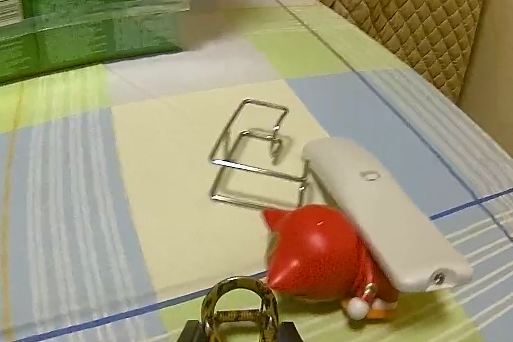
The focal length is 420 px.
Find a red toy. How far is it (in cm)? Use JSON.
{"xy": [318, 254], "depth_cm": 17.7}
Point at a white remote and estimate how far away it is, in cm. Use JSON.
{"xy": [382, 215], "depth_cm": 18.9}
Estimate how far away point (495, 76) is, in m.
0.730
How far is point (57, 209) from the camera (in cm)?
23.1
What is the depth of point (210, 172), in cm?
26.0
